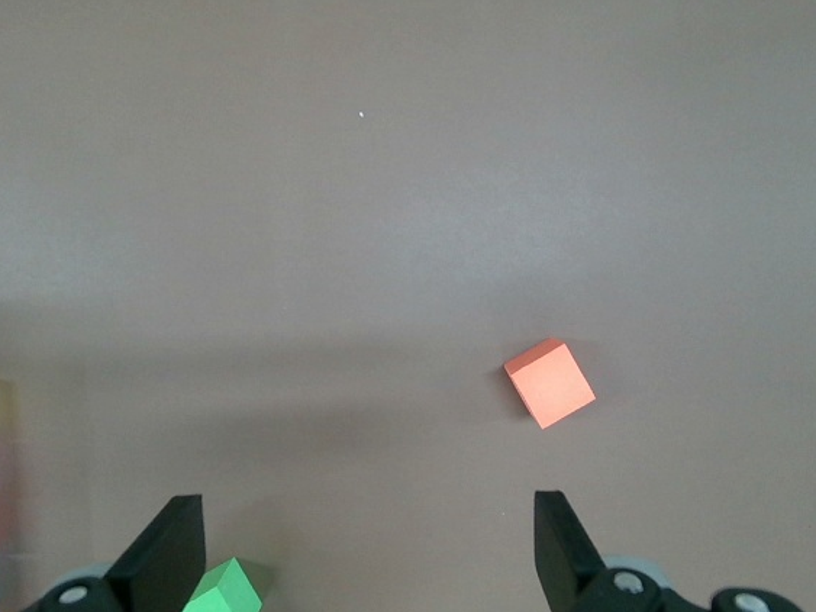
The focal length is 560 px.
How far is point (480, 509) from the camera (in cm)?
60.4
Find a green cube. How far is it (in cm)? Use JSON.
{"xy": [218, 604], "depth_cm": 55.0}
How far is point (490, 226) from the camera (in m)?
0.590
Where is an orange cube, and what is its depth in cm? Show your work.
Pixel: (551, 380)
Edge pixels: (530, 348), (569, 416)
Span in pixels = sqrt((569 - 530)^2 + (416 - 348)^2) = 78 px
True span ≈ 7.7 cm
Depth = focal length * true span / span in pixels = 560 * 7.7 / 78 = 55.3 cm
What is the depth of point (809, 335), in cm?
58.9
